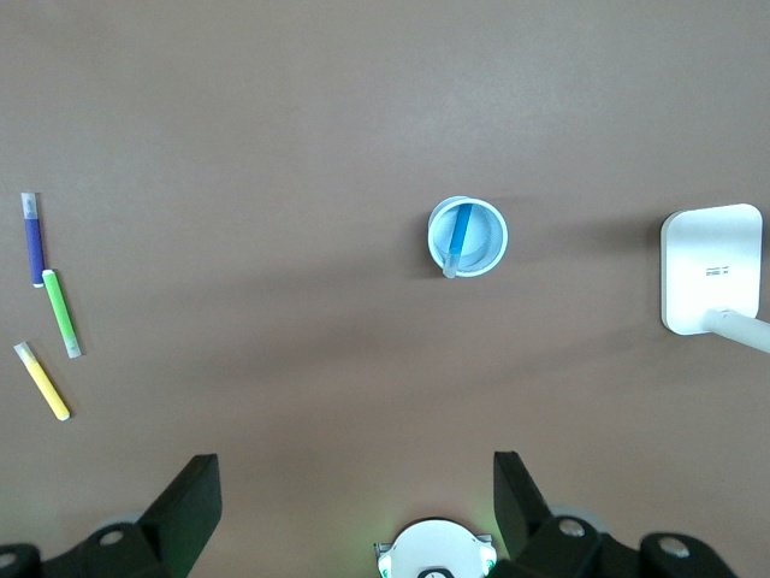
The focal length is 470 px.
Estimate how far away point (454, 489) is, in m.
0.716
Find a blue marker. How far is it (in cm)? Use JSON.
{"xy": [28, 198], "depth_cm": 63.5}
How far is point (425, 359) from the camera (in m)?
0.669
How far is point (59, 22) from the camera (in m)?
0.587
